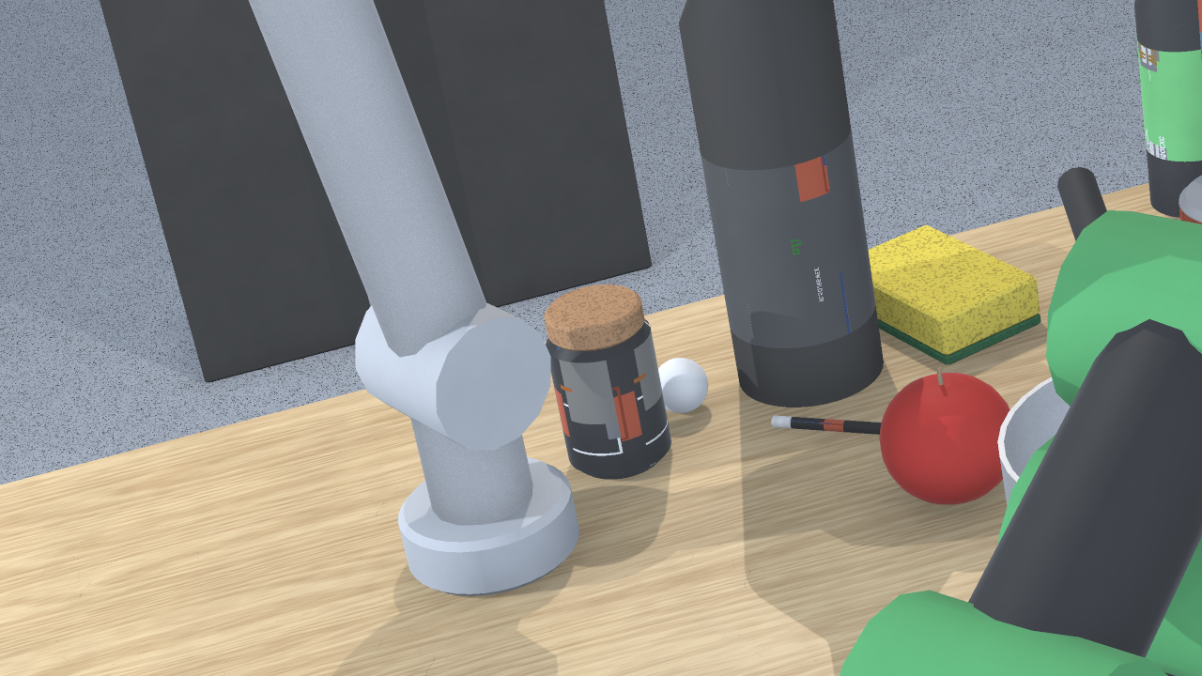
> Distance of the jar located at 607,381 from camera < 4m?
Yes.
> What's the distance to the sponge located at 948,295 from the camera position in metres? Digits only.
1.55
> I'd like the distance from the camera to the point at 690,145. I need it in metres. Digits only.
3.57
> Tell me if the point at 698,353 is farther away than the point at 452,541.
Yes.
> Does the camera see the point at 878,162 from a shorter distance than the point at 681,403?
No.
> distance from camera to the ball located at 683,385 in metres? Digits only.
1.53
